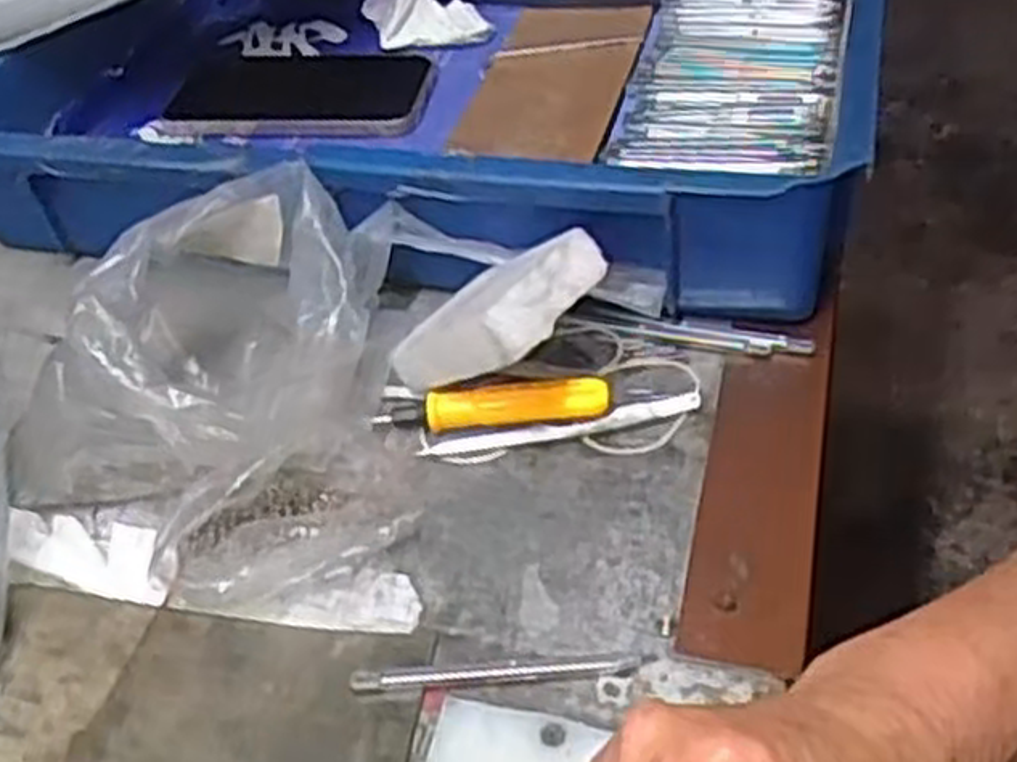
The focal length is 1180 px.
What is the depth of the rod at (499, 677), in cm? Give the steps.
Opposite edges: (349, 683), (647, 663)
Physical size ≈ 9.3 cm
Size in pixels = √((647 - 349)² + (683 - 663)²) = 299 px
Depth = focal length · physical size / size in pixels = 1180 · 9.3 / 299 = 36.7 cm
